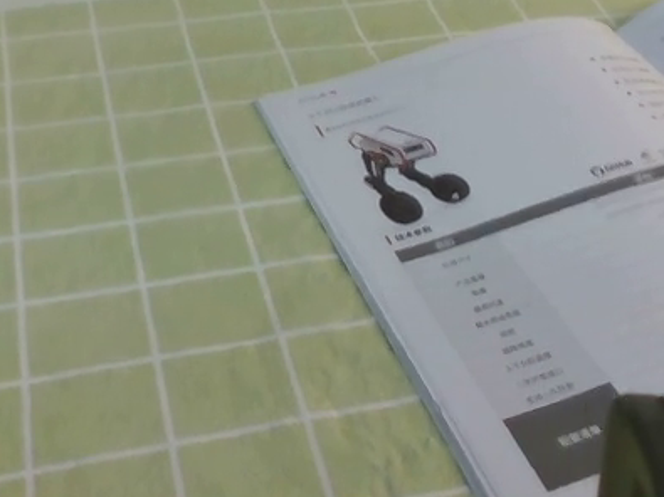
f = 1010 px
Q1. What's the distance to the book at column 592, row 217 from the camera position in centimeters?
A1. 45.3 cm.

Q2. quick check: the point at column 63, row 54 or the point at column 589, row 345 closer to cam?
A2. The point at column 589, row 345.

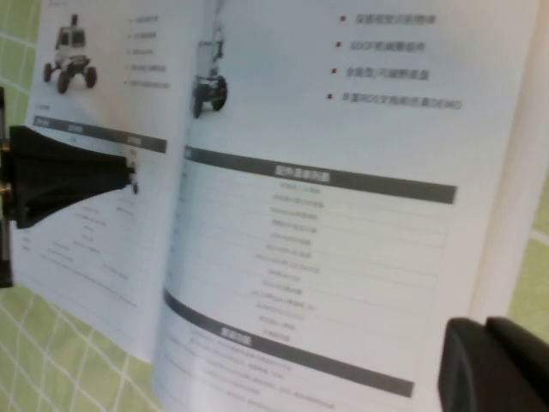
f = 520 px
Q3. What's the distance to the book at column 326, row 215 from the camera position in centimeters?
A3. 26.0 cm.

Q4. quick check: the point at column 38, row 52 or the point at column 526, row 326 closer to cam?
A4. The point at column 526, row 326.

